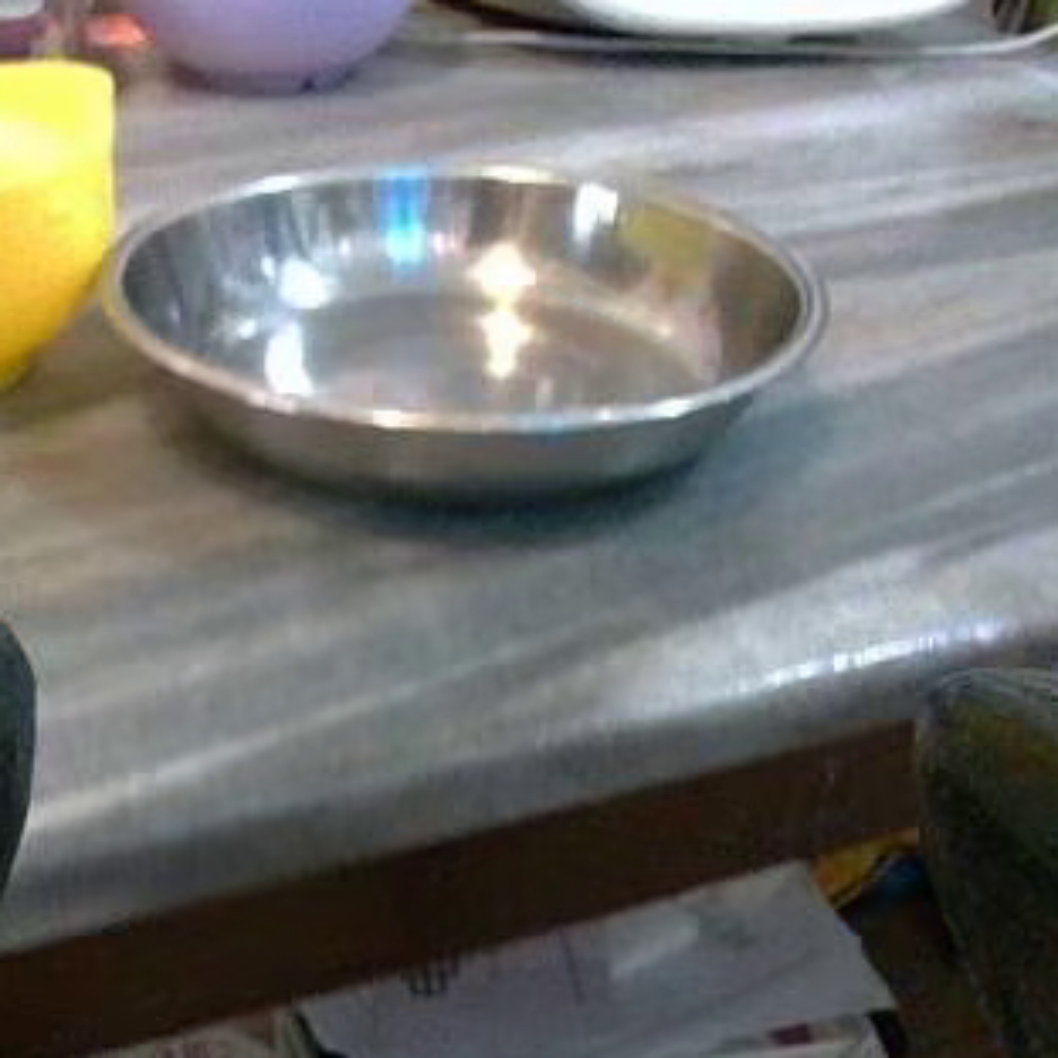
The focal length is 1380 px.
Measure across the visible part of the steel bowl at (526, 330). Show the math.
Actual size: about 14.7 cm
Edge pixels: (116, 330), (818, 330)
Size in the image = 818 - 116 = 702 px
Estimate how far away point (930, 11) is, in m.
0.62
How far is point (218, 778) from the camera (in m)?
0.22
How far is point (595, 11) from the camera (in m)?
0.59
